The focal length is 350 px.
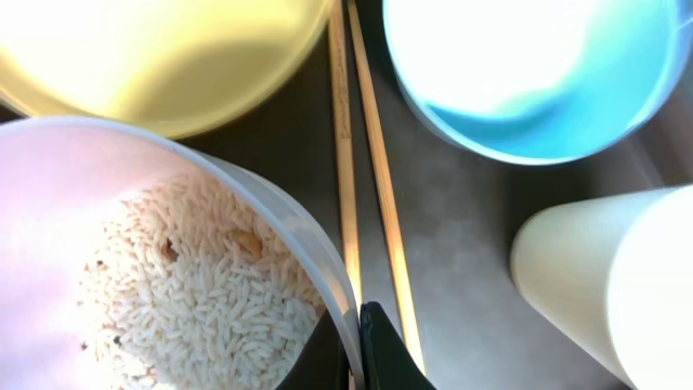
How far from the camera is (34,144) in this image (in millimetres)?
89

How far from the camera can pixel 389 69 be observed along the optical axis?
0.182 m

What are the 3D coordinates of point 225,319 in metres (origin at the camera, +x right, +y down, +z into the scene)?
(-0.043, 0.043, 0.121)

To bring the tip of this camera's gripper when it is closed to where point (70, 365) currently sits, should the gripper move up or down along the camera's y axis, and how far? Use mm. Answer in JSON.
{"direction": "down", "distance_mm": 24}

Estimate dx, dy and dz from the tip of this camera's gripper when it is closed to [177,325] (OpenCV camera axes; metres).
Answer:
(-0.059, 0.012, 0.027)

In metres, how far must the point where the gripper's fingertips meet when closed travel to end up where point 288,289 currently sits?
0.031

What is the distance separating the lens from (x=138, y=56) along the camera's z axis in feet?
0.582

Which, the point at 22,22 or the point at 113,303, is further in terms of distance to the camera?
the point at 22,22

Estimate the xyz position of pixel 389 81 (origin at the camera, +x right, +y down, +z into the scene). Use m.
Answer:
(0.021, -0.059, 0.182)

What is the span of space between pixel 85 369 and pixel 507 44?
0.230m

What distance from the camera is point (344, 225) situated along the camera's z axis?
0.572 feet

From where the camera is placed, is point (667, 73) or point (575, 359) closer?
point (667, 73)

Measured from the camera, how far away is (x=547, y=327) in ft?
0.594

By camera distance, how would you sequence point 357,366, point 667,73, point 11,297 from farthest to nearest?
point 667,73 > point 11,297 > point 357,366

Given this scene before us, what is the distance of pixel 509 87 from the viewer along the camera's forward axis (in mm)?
182

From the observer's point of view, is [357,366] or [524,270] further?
[524,270]

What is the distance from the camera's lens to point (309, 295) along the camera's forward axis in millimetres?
117

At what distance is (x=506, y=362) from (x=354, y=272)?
9.2 cm

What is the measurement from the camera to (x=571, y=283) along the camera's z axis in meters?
0.120

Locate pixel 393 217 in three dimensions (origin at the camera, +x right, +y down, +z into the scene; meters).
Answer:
(0.022, 0.011, 0.175)

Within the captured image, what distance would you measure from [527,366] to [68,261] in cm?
20.9

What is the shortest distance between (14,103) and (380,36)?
173mm

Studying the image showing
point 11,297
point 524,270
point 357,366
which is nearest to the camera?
point 357,366

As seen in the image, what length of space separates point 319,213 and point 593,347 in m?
0.122

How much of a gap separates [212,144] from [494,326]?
0.566 feet

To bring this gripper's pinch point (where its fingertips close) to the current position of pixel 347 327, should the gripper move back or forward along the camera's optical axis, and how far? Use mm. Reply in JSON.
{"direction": "back", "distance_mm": 23}

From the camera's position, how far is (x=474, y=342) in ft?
0.592
